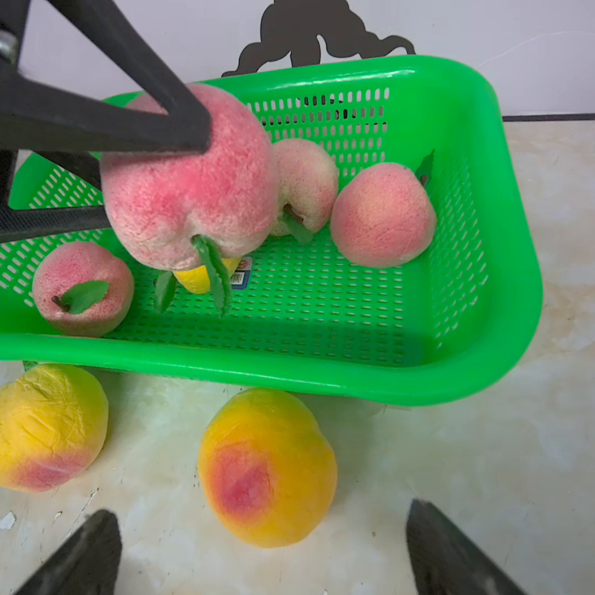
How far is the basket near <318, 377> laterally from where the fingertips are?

It's 2.4 cm right.

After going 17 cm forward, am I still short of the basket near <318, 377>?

No.

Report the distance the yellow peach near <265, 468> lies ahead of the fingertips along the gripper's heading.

Around 6.9 cm forward.

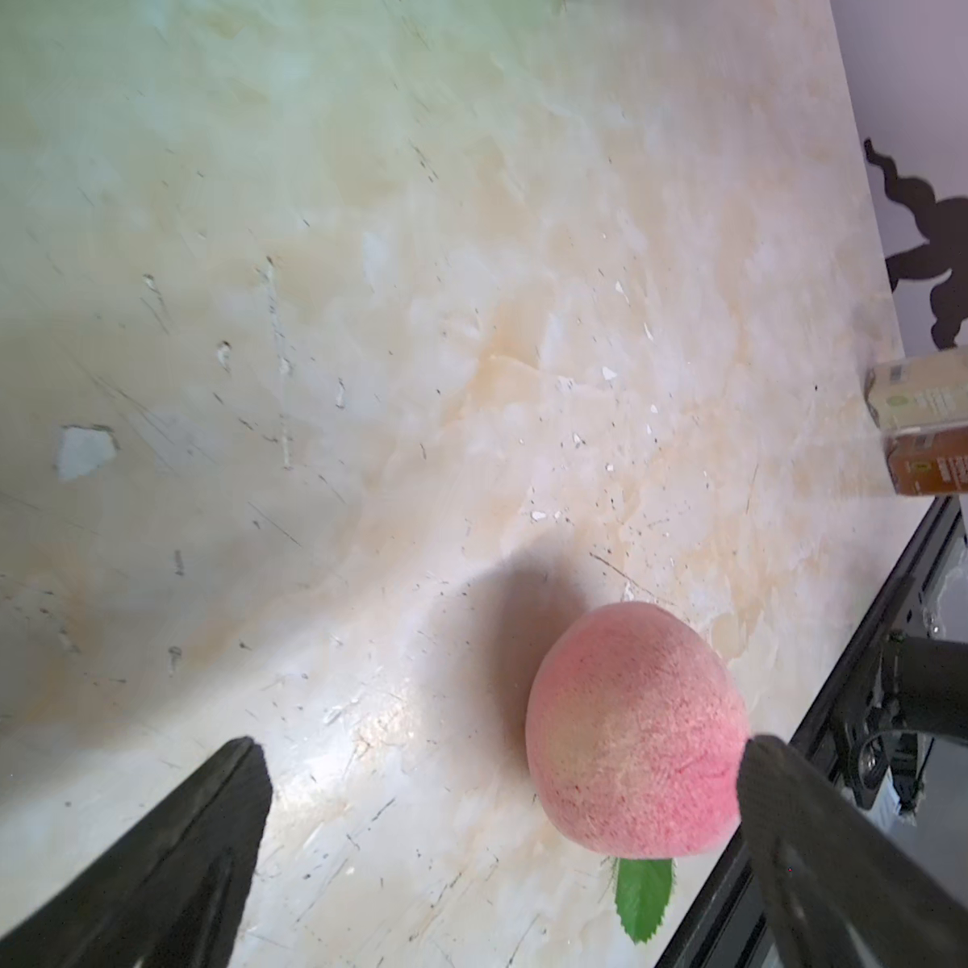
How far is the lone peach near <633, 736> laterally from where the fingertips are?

It's 3.9 cm right.

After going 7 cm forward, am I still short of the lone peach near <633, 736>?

No.

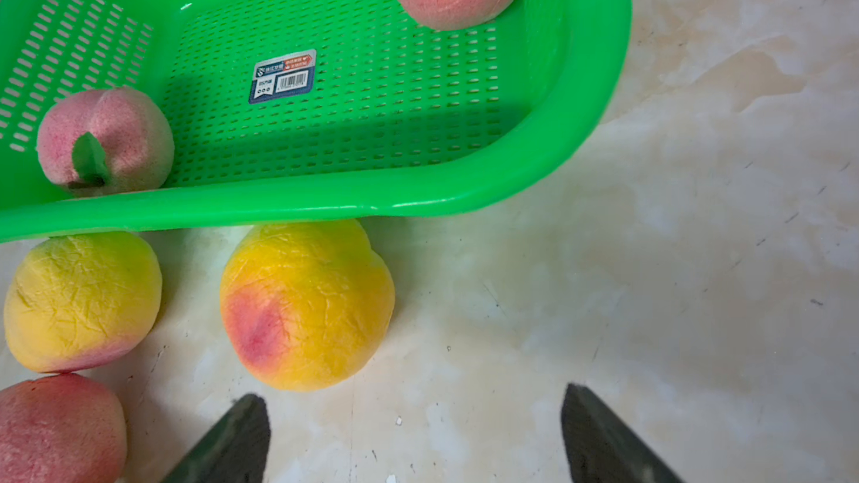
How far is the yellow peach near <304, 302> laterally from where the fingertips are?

It's 4.5 cm left.

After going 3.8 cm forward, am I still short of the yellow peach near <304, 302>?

Yes.

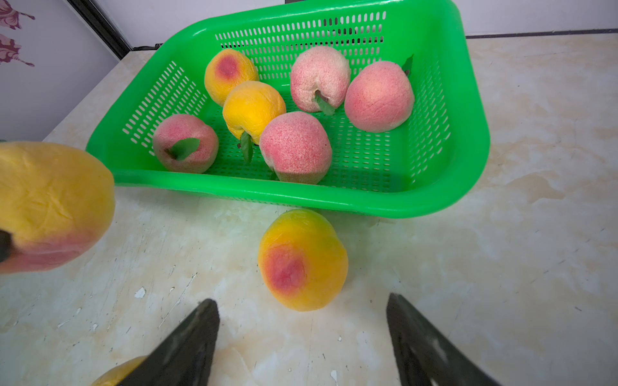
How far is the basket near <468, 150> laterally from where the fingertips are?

It's 11.1 cm right.

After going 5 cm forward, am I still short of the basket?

Yes.

